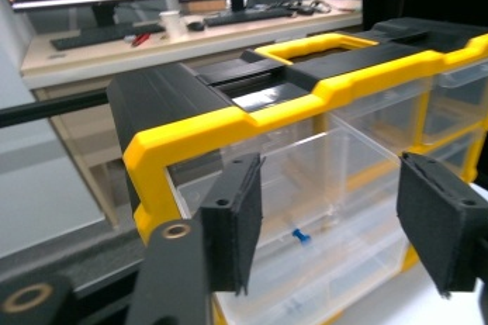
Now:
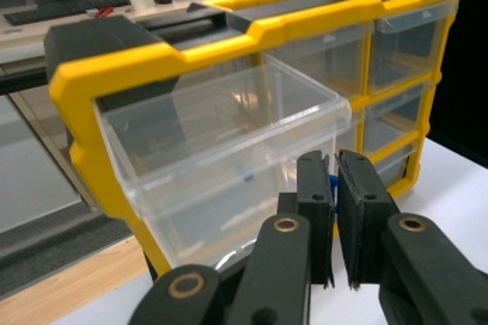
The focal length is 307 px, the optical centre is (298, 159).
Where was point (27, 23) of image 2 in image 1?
[70, 48]
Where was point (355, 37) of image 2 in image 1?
[416, 93]
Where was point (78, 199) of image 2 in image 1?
[101, 217]
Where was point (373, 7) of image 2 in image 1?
[435, 62]
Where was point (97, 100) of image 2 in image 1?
[168, 167]
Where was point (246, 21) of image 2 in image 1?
[310, 78]
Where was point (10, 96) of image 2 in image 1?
[51, 118]
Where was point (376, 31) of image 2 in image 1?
[436, 86]
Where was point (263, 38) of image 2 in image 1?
[332, 100]
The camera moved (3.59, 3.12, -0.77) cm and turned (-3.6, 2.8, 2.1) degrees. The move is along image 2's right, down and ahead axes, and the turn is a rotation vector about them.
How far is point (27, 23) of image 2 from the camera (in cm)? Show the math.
Same point in image 1: (70, 48)
Lens distortion: small
Corrected for the turn = (70, 48) rotated by (3.6, -2.8, -2.1) degrees = (35, 30)
Shift in x = 35 - 27 = 8 px, too small to triangulate
Depth by eye: about 113.3 cm
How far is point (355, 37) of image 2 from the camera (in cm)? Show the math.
Same point in image 1: (416, 93)
Lens distortion: small
Corrected for the turn = (416, 93) rotated by (3.6, -2.8, -2.1) degrees = (398, 70)
Shift in x = 398 - 355 = 43 px
Pixels from centre = 398 - 298 = 100 px
Depth = (focal length * move right - pixels from centre * move ahead) / shift = (307 * 3.59 - 100 * (-0.77)) / 43 = (1102.13 - (-77)) / 43 = 1179.13 / 43 = 27.4 cm
